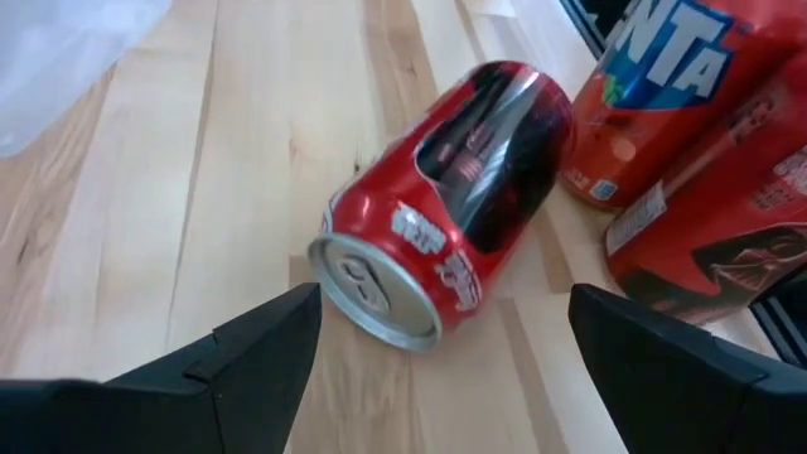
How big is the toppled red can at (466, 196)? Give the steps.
Physical span: about 12.9 cm
Endpoints: (341, 311), (569, 102)
Span in pixels = sqrt((569 - 341)^2 + (311 - 102)^2) = 309 px
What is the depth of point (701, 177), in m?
0.15
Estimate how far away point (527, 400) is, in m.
0.17
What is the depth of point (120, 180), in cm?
17.8
